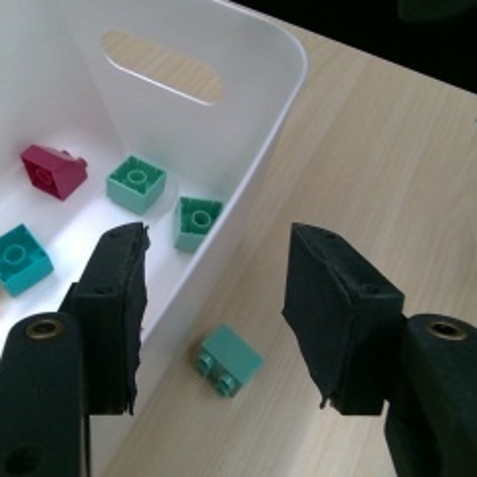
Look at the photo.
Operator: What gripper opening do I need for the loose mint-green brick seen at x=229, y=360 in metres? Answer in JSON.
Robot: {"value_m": 0.032}
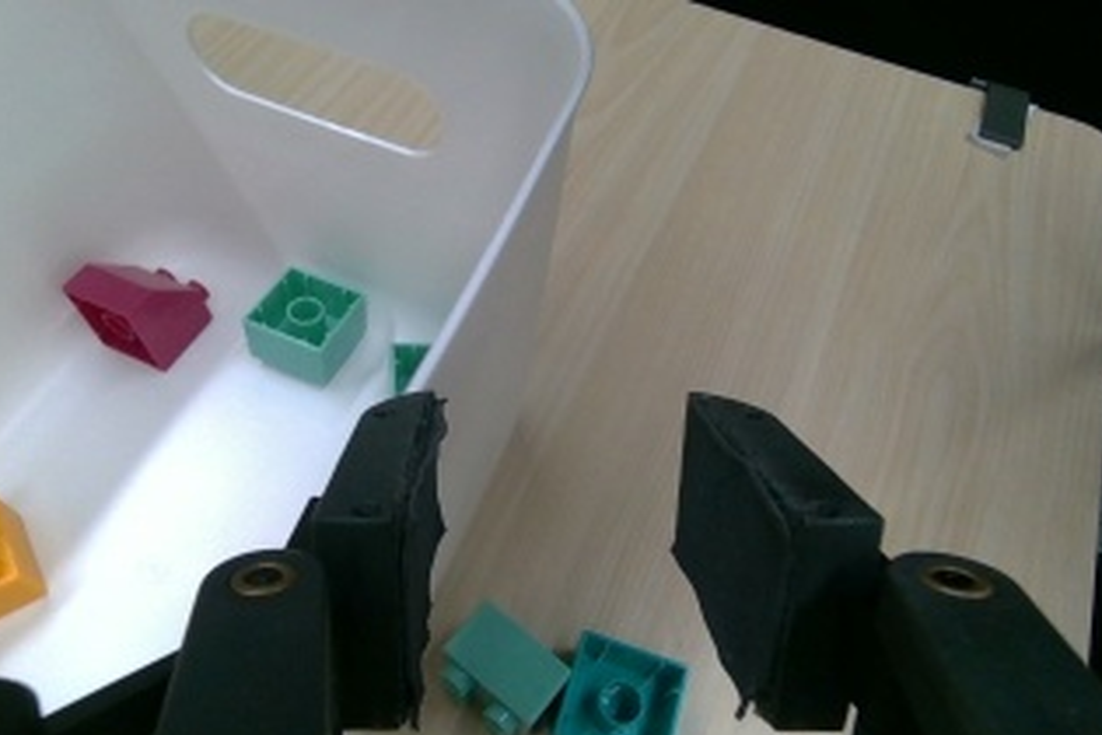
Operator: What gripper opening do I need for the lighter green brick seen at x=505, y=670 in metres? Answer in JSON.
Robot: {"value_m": 0.031}
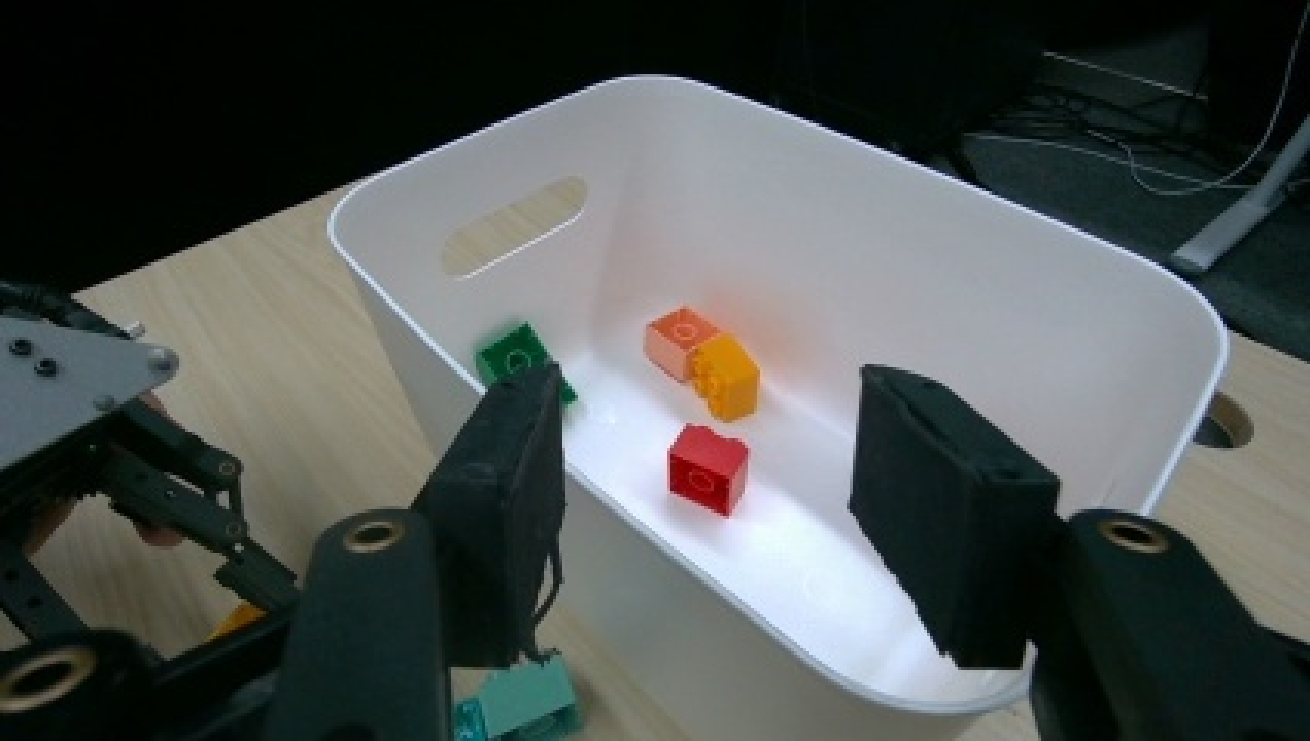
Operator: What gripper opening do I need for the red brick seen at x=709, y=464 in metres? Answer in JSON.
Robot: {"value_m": 0.036}
